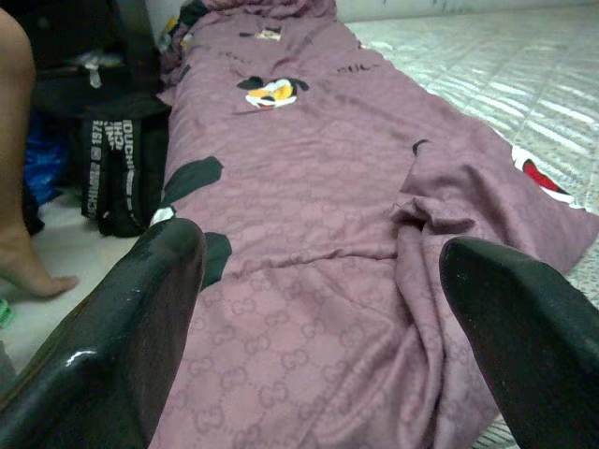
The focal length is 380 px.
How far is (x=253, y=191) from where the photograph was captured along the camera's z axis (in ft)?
1.306

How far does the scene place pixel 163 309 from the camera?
0.071m

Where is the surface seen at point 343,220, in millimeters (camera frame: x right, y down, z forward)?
(36, -3, 337)

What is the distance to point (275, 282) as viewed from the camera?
26.9cm

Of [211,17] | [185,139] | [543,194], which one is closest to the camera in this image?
[543,194]

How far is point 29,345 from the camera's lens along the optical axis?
779mm

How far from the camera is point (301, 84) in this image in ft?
2.295

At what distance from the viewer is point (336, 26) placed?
3.559 ft

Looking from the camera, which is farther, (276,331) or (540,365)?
(276,331)

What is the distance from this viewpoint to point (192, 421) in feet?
0.660

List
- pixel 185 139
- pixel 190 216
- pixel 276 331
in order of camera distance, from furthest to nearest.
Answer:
pixel 185 139
pixel 190 216
pixel 276 331

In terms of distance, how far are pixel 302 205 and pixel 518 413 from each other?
0.985 ft

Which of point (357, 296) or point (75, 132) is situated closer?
point (357, 296)

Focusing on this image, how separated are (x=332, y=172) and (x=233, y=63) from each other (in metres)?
0.526

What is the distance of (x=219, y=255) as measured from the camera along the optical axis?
0.308m

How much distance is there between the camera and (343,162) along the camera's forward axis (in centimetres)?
44.8

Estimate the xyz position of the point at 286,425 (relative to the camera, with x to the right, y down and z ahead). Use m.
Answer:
(-0.007, 0.097, 0.182)

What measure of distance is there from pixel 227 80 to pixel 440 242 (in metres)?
0.624

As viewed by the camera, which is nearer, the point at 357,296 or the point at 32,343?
the point at 357,296

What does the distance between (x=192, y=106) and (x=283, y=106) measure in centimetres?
16.6

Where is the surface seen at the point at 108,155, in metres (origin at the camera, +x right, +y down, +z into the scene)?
(-0.475, -0.167, 0.928)

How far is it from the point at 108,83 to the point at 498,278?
1111 millimetres

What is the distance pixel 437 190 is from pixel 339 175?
0.137m
